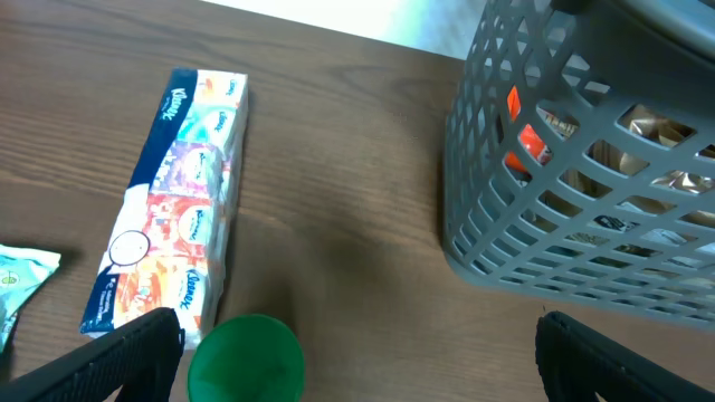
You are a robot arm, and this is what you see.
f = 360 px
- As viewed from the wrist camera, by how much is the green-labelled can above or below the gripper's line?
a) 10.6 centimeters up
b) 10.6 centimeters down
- b
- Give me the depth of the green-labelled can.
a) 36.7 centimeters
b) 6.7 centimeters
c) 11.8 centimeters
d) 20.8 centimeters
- d
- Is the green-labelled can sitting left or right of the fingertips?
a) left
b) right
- a
